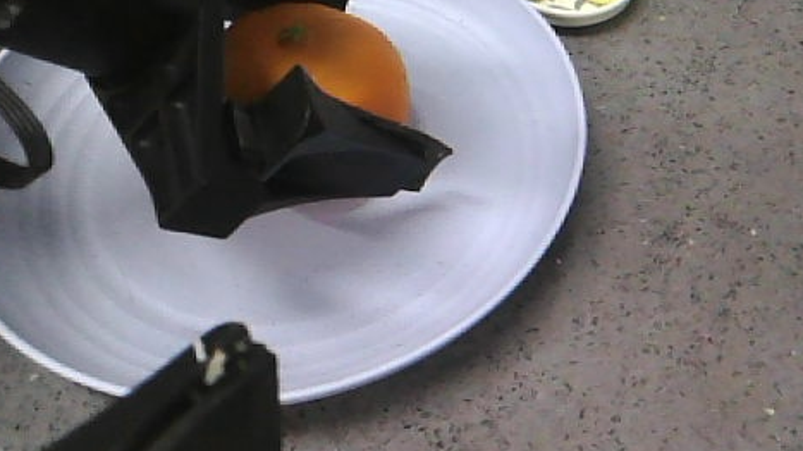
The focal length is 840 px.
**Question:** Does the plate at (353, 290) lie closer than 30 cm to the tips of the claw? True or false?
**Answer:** true

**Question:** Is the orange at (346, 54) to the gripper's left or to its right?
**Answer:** left

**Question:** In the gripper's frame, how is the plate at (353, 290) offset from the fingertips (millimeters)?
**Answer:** 64 mm to the left, 82 mm down and 165 mm forward

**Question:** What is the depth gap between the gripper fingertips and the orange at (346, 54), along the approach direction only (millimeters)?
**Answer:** 185 mm

